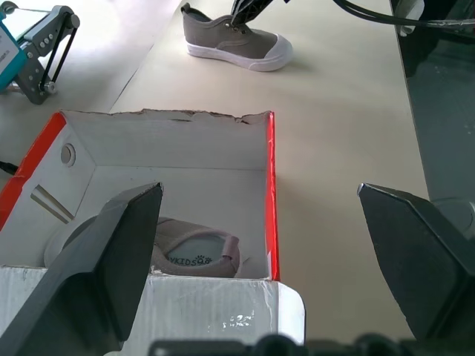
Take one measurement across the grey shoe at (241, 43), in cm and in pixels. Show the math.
True span ≈ 15.4 cm
Opposite edges: (184, 27), (290, 57)
Apparent span = √((290 − 184)² + (57 − 27)²) = 110 px
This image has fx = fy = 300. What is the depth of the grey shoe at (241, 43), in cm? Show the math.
Distance = focal length × true span / apparent span = 300 × 15.4 / 110 = 42.0 cm
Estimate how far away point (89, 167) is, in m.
0.31
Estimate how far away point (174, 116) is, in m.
0.25
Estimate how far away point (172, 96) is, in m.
0.38
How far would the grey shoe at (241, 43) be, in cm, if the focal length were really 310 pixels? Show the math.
Distance = focal length × true span / apparent span = 310 × 15.4 / 110 = 43.4 cm
